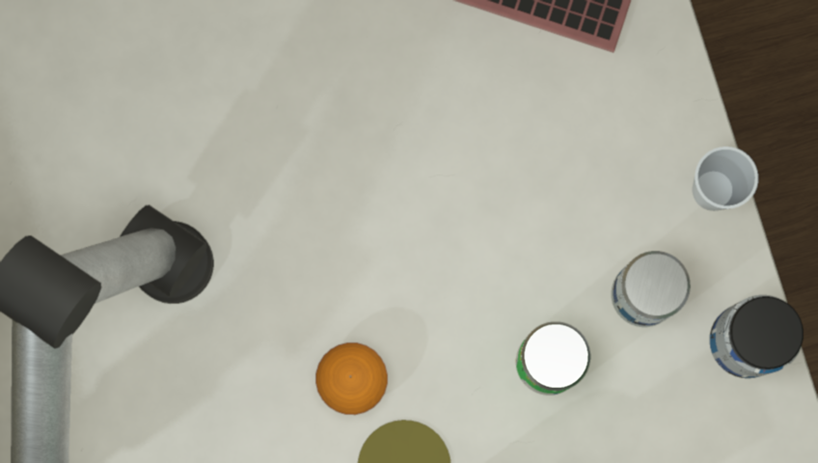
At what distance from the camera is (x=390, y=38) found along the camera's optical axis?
210.3 centimetres

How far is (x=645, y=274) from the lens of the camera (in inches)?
76.99

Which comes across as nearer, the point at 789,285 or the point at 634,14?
the point at 634,14

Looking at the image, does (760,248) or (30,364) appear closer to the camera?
(30,364)

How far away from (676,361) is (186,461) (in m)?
0.56

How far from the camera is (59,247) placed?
2.07m

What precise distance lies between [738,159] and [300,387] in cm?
54.7

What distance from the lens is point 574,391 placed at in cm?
204.9

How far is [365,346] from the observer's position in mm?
2004

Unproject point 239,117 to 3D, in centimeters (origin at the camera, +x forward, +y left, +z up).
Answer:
(209.1, 19.3, 13.0)

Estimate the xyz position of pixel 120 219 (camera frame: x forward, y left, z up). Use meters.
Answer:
(2.075, 0.327, 0.014)

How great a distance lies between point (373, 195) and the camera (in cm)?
207.8

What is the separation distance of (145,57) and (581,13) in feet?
1.65

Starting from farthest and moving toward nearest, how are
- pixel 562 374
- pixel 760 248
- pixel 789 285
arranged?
pixel 789 285, pixel 760 248, pixel 562 374

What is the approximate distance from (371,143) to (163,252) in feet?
1.07

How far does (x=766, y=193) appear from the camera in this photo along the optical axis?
3.02 m

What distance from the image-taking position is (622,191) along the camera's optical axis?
207.9 cm
